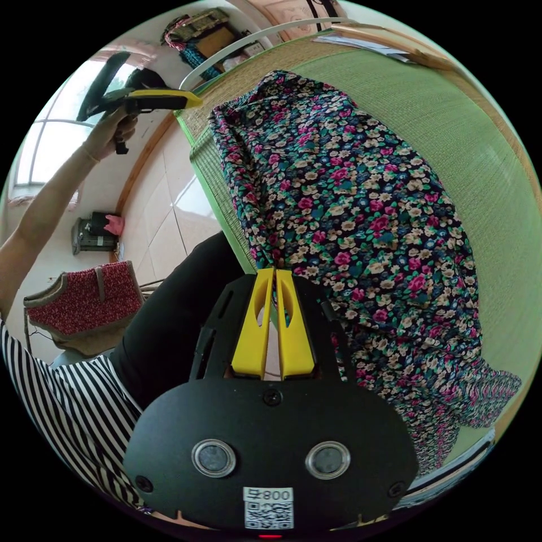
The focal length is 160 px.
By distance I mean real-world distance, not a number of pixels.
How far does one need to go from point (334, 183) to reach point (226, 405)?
0.602 ft

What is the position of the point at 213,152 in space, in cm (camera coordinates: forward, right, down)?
(18.2, -8.7, -18.4)

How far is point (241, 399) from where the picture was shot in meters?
0.044

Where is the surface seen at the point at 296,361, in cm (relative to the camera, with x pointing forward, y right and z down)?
(6.2, 1.0, 3.6)

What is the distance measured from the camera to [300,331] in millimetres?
74

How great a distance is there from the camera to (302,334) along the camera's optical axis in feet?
0.239

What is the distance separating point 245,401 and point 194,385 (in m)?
0.019

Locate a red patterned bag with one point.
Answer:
(84,299)

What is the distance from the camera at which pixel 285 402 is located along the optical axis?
0.043 meters

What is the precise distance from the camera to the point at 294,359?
0.206 ft

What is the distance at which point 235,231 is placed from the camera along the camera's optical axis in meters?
0.181

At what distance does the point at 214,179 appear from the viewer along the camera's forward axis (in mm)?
186

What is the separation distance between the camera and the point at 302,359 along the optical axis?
0.063 meters

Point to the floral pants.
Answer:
(350, 226)

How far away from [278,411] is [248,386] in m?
0.013
